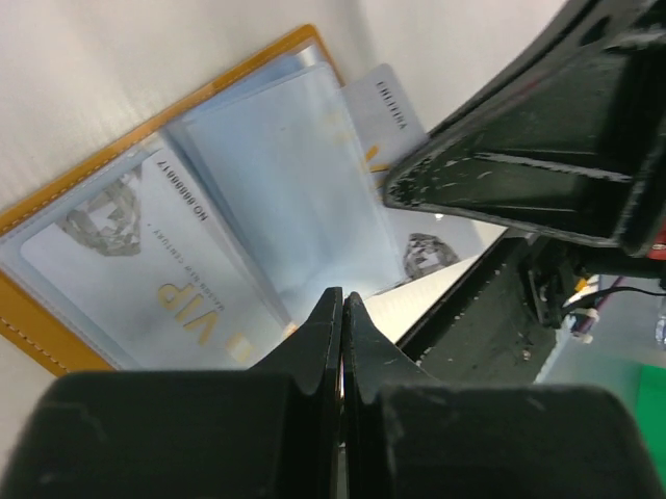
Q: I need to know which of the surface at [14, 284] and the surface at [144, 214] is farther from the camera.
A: Between the surface at [14, 284] and the surface at [144, 214], the object deeper in the scene is the surface at [144, 214].
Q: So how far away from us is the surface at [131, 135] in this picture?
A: Seen from the camera, the surface at [131, 135] lies at a depth of 14 cm.
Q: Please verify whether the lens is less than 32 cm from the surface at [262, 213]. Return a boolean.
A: True
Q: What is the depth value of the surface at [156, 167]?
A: The distance from the camera to the surface at [156, 167] comes out to 14 cm.
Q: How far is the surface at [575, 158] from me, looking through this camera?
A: The z-distance from the camera to the surface at [575, 158] is 13 cm.
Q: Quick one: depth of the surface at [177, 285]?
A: Seen from the camera, the surface at [177, 285] lies at a depth of 15 cm.
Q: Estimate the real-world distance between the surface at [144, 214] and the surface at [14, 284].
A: The distance of the surface at [144, 214] from the surface at [14, 284] is about 4 cm.
